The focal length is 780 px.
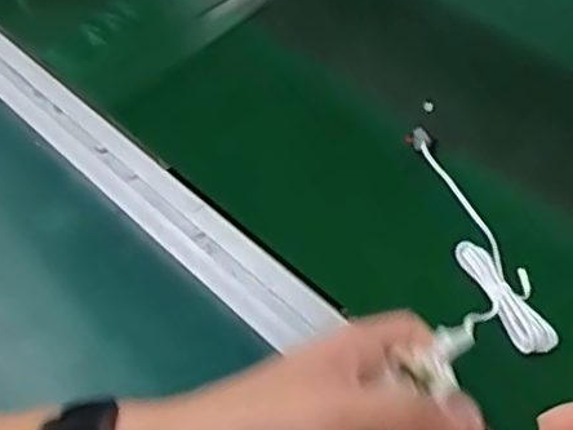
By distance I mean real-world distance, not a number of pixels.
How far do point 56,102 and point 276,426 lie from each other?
0.388 m

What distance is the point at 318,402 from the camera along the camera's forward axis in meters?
0.320

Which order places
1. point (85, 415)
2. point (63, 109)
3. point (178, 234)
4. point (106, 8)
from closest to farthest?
point (85, 415) → point (178, 234) → point (63, 109) → point (106, 8)

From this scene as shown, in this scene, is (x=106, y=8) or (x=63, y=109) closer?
(x=63, y=109)

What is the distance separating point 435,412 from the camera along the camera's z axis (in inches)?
13.07

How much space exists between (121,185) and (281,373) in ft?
0.881

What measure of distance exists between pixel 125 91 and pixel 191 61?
59 millimetres

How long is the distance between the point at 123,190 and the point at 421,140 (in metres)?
0.216

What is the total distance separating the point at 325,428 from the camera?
32.3 centimetres

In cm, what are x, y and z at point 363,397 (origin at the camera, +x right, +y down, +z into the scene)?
(3.2, 7.5, 32.3)

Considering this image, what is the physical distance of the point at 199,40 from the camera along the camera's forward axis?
0.650 m

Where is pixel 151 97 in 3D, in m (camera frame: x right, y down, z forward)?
(-0.109, -0.096, 0.640)

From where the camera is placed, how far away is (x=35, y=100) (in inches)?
24.49

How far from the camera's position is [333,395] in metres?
0.320

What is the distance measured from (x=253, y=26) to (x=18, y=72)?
196mm

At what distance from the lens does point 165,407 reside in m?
0.339

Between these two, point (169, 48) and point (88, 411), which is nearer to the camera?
point (88, 411)

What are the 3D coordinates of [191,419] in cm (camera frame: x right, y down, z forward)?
(-3.9, 8.5, 33.2)

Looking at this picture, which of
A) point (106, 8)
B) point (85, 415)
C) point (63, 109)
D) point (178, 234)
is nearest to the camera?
point (85, 415)

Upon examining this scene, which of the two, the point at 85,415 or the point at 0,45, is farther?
the point at 0,45

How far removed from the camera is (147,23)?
66.9 centimetres

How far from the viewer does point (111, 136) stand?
583 mm
